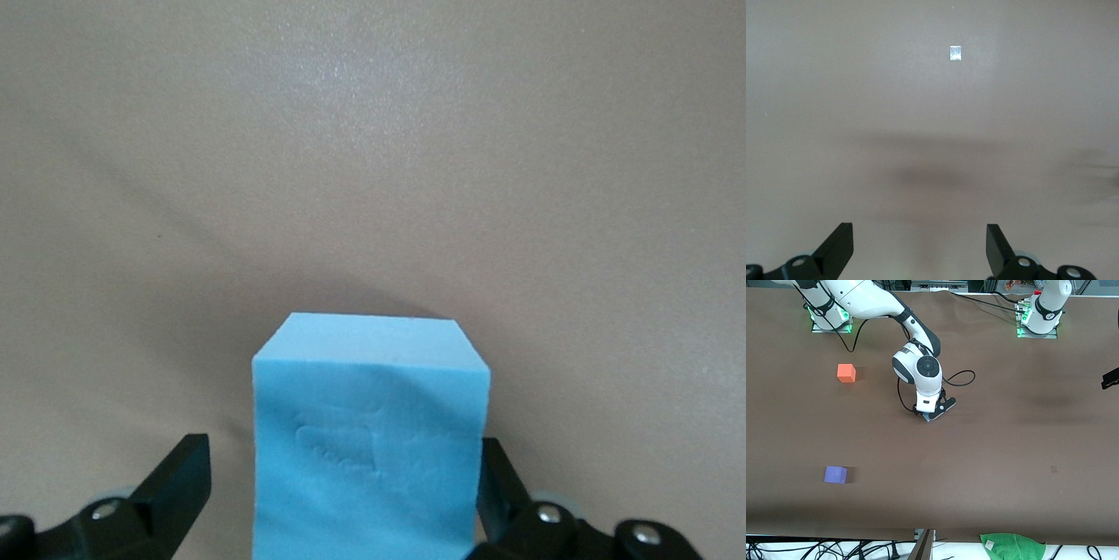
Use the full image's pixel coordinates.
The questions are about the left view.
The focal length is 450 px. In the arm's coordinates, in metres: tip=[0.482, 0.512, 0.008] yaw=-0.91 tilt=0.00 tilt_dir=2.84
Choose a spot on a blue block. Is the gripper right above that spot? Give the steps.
Blue block: pixel (370, 437)
Where the gripper would land: (346, 446)
Error right in the image ≈ 0.010 m
Error up in the image ≈ 0.025 m
Image right, in the arm's axes = (cos(yaw), sin(yaw)) = (cos(-0.91), sin(-0.91)) = (0.614, -0.790)
Image up, in the arm's axes = (-sin(yaw), cos(yaw)) = (0.790, 0.614)
Move = error right * image right + error up * image up = 0.010 * (0.614, -0.790) + 0.025 * (0.790, 0.614) = (0.026, 0.007) m
Goal = tip + move = (0.482, 0.512) + (0.026, 0.007) = (0.508, 0.519) m
Length of the move = sqrt(0.026^2 + 0.007^2) = 0.027 m
Lined up (within 0.02 m)? 0.027 >= 0.02, so no
